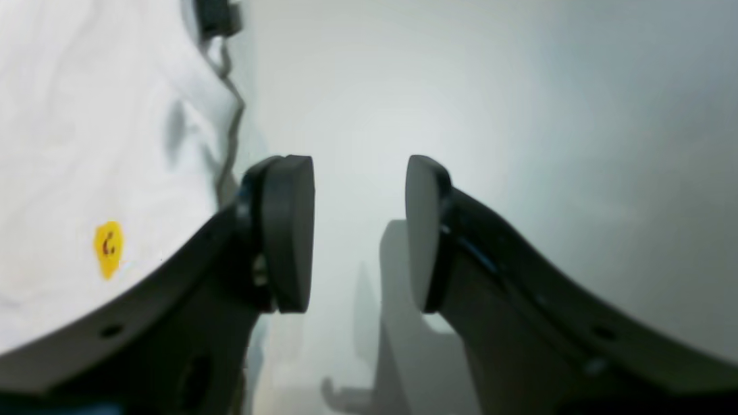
> which is deeper the t-shirt at (47, 127) or the spot at pixel (207, 164)
the t-shirt at (47, 127)
> At what distance from the camera does the spot at pixel (161, 247) appear?
approx. 23.1 cm
> Let me know the depth of the spot at pixel (144, 0).
approx. 24.9 cm
> Distance of the spot at pixel (140, 240) from the lens?
approx. 23.8 cm
> What's the distance to the spot at pixel (162, 161) from the camera position?
approx. 23.1 cm
> So how far away from us is the spot at pixel (406, 322) in this picture?
approx. 18.8 cm
> Need depth of the spot at pixel (363, 200) from the camera.
approx. 19.7 cm
